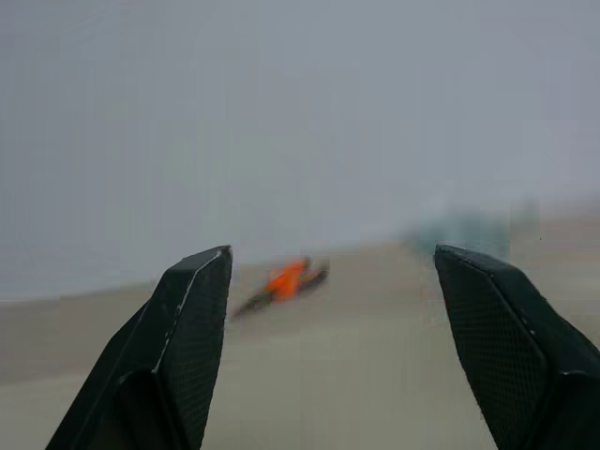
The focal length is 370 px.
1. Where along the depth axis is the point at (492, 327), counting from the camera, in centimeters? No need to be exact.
It's about 7 centimeters away.
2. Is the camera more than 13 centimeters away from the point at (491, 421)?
nope
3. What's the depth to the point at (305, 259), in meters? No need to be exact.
Estimated at 0.57 meters.
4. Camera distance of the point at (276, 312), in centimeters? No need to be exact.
Maybe 45 centimeters.
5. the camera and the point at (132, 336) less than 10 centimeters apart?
yep
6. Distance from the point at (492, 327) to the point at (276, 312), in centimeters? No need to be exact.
The distance is about 39 centimeters.
